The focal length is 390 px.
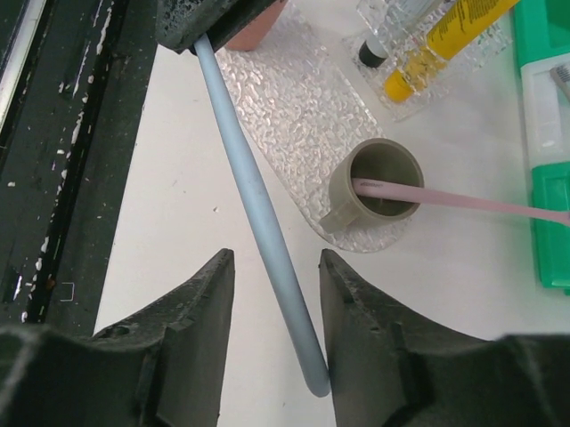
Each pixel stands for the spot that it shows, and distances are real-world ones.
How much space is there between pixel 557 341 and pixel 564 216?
10.02 inches

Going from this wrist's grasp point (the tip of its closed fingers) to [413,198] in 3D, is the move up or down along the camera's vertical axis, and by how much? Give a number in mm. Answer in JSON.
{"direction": "up", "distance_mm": 28}

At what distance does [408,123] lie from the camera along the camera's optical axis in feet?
1.260

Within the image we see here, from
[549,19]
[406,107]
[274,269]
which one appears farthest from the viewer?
[549,19]

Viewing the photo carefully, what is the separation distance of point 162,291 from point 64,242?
77 millimetres

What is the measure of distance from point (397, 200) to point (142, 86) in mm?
228

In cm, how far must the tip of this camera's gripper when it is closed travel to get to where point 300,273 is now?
16.5

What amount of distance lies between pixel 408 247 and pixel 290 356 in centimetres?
14.3

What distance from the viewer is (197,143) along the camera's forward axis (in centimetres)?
31.3

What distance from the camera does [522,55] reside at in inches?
16.70

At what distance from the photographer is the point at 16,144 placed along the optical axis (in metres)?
0.269

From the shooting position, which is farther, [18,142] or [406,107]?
[406,107]

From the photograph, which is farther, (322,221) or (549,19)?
(549,19)

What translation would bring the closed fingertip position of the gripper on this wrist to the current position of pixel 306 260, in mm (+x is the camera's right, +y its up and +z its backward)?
(21, -21, -165)

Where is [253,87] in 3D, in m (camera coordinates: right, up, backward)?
(-0.028, 0.111, -0.339)

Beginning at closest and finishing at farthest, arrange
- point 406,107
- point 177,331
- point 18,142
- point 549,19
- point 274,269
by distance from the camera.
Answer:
point 177,331
point 274,269
point 18,142
point 406,107
point 549,19

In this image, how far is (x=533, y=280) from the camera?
1.247 ft

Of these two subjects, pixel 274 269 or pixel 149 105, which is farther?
pixel 149 105

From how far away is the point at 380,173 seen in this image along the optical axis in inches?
12.65

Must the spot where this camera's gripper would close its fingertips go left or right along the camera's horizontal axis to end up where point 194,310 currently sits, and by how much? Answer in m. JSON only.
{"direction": "left", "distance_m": 0.017}

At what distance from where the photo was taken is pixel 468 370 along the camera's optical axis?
4.1cm

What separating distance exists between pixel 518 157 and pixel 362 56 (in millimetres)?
205

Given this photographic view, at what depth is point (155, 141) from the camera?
0.993ft

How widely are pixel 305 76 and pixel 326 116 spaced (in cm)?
4.4

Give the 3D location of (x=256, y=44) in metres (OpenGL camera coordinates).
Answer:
(-0.025, 0.151, -0.343)

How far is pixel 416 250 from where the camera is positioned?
34.9 cm

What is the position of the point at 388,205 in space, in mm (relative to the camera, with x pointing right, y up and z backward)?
(82, 6, -305)
